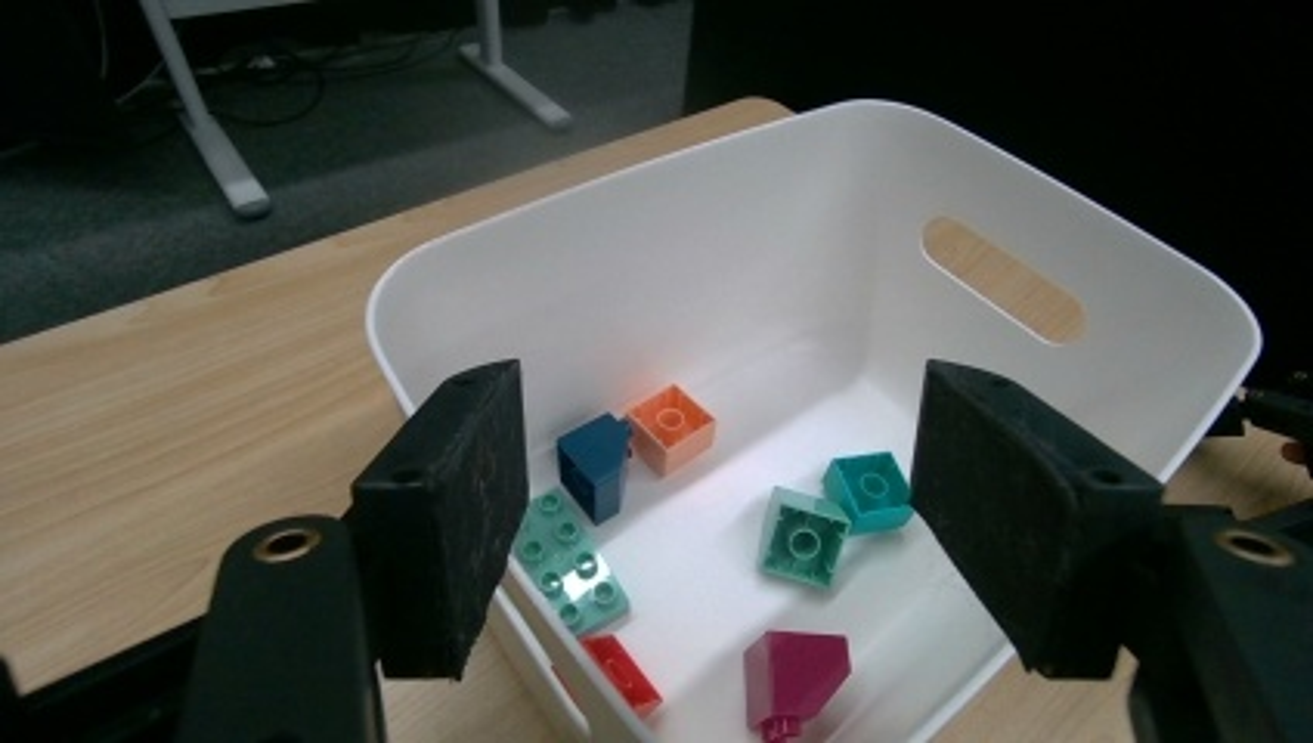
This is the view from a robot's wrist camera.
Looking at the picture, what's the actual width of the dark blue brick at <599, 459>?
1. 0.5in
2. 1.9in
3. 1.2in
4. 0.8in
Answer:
3.
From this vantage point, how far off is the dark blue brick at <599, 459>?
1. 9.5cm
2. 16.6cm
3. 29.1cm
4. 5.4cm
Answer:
3.
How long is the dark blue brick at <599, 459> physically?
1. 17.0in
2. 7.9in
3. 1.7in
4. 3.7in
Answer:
3.
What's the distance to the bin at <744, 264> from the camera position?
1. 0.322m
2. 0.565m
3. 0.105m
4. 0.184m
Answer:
1.
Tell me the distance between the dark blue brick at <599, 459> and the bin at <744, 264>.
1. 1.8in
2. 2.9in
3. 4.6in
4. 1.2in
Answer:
3.
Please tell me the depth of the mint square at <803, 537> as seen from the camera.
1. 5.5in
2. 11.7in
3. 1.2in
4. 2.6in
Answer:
2.
